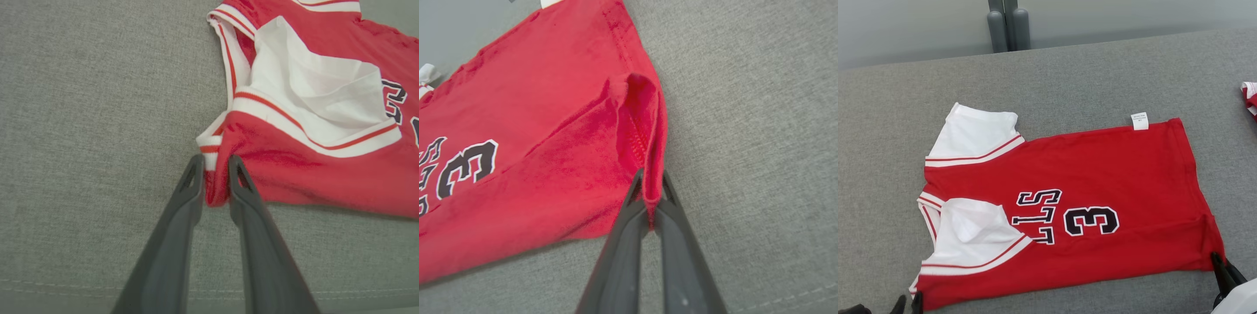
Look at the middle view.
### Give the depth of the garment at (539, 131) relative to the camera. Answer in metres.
Approximately 0.169 m.

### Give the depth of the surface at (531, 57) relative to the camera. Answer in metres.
Approximately 0.206 m.

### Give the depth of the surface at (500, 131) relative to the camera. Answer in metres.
Approximately 0.188 m.

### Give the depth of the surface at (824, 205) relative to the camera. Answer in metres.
Approximately 0.090 m.

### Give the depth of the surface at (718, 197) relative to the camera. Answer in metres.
Approximately 0.109 m.

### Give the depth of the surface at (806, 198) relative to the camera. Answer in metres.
Approximately 0.093 m.

